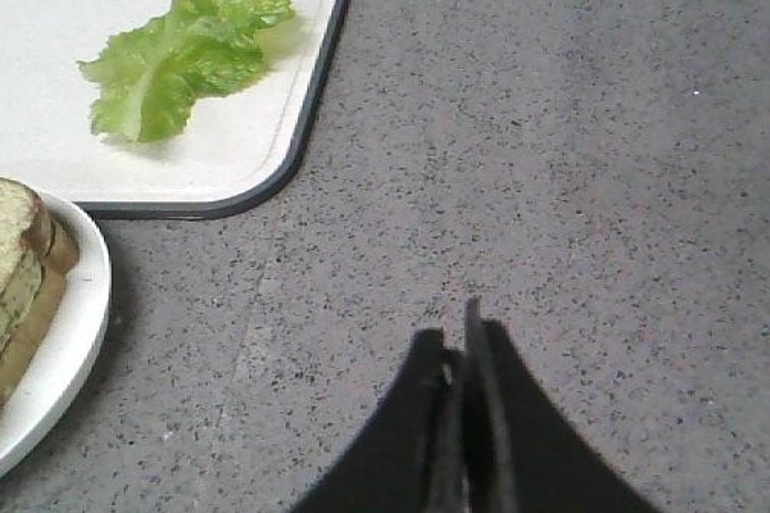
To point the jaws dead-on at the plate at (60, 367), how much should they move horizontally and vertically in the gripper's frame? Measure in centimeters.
Left: 17.0cm, down: 11.9cm.
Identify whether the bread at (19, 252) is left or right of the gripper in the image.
Left.
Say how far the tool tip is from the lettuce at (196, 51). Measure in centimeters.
About 38.6cm.
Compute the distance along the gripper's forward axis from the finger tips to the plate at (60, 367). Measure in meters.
About 0.177m.
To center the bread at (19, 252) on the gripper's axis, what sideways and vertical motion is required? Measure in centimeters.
Left: 19.0cm, down: 7.4cm.
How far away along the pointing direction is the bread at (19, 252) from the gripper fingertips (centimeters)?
About 19.6cm.
